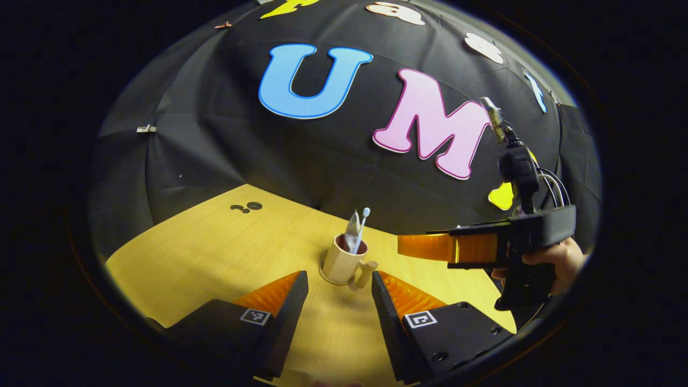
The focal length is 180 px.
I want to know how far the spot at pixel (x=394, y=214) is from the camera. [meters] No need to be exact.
Close to 0.60 meters.
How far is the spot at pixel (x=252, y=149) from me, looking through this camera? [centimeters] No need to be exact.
That's 53 centimeters.
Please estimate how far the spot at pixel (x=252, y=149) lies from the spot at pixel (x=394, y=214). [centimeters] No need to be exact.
Roughly 58 centimeters in a straight line.
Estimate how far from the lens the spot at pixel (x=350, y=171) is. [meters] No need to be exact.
0.53 meters, roughly.
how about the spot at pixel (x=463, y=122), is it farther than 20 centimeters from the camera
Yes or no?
yes
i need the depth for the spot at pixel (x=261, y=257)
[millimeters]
Looks like 333 millimeters.
